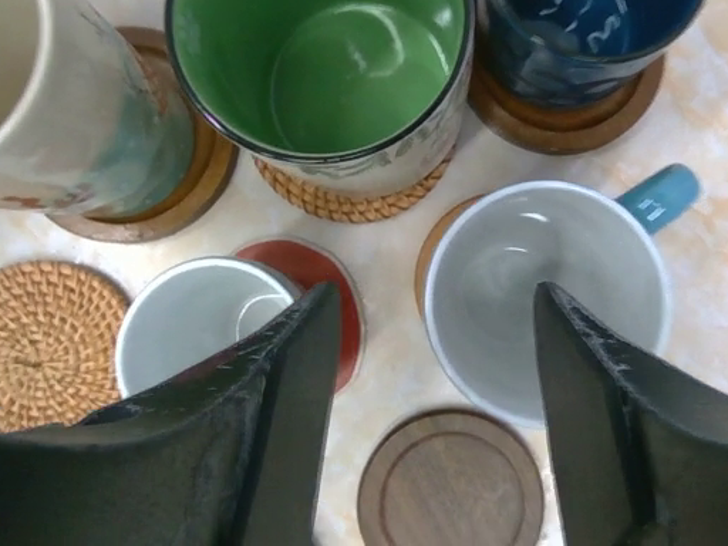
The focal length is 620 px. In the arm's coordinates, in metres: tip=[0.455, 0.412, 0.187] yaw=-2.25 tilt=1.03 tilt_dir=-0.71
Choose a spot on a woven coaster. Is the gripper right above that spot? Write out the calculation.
Woven coaster: at (24, 347)
Where the gripper would land: (432, 297)
Error right in the picture ≈ -0.194 m
Error up in the picture ≈ -0.023 m
Picture right, in the arm's axes = (cos(yaw), sin(yaw)) = (cos(-2.25), sin(-2.25)) = (-0.628, -0.778)
Picture up, in the arm's axes = (-sin(yaw), cos(yaw)) = (0.778, -0.628)
Move = error right · picture right + error up · picture up = -0.194 · (-0.628, -0.778) + (-0.023) · (0.778, -0.628) = (0.104, 0.165) m
Goal = tip + move = (0.455, 0.412) + (0.104, 0.165) = (0.559, 0.577) m
Length of the move = √(0.104² + 0.165²) = 0.195 m
Lined up (within 0.02 m)? 0.195 ≥ 0.02, so no
